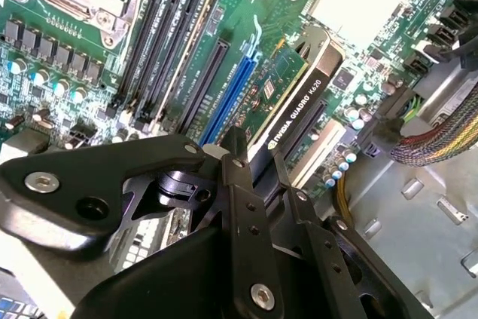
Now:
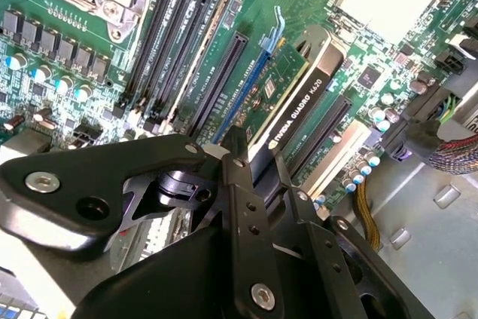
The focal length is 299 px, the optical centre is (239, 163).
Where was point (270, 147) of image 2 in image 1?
moved
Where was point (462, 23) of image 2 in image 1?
[426, 30]
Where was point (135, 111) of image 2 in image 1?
[127, 111]
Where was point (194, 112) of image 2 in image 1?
[181, 113]
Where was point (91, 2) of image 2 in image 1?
[85, 12]
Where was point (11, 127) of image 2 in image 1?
[12, 126]
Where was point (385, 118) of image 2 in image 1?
[359, 117]
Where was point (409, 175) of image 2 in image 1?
[382, 170]
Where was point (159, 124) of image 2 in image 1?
[148, 123]
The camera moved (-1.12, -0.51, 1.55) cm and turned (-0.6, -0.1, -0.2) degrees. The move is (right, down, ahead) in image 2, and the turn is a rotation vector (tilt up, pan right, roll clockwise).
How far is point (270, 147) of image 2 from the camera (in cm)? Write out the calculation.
Match in image 1: it moved, so can't triangulate
Depth ≈ 14.9 cm
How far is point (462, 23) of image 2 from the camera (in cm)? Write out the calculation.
Match in image 1: (426, 30)
Lens distortion: small
Without the rotation = (426, 30) rotated by (0.6, 0.1, 0.2) degrees = (428, 27)
Parallax in x = 428 − 462 = -34 px
Pixels from centre = 428 − 239 = 189 px
Depth = (focal length × move right − pixels from centre × move ahead) ÷ parallax = (299 × (-1.12) − 189 × 1.55) ÷ (-34) = (-334.88 − 292.95) ÷ (-34) = -627.83 ÷ (-34) = 18.5 cm
